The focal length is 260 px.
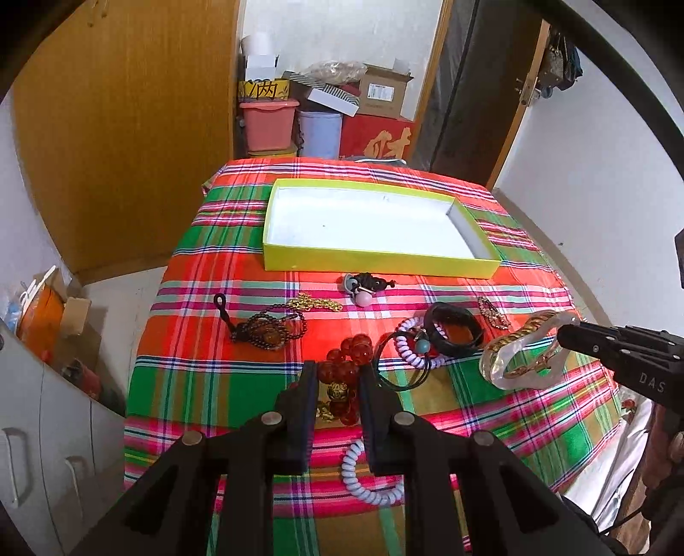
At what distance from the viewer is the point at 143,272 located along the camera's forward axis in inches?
32.98

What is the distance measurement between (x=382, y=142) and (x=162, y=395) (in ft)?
4.349

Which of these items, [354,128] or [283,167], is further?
[354,128]

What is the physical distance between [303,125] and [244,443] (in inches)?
44.55

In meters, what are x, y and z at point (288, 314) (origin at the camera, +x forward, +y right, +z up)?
(0.227, -0.045, -0.014)

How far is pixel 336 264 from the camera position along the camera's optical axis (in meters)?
0.257

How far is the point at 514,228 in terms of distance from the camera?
16.54 inches

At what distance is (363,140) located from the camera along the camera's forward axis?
1.078 meters

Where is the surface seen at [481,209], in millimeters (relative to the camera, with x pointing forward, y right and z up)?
(437, 277, 173)

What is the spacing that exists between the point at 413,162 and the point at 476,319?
1.844m

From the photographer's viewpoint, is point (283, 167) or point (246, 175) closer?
point (246, 175)

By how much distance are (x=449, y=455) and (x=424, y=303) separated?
0.209 m

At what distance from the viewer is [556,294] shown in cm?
31.1

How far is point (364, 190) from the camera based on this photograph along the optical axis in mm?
353

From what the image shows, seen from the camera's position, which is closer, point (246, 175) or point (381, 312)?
point (381, 312)

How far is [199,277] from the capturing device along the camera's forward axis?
23.7 centimetres

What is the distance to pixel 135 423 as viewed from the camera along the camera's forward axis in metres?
0.138
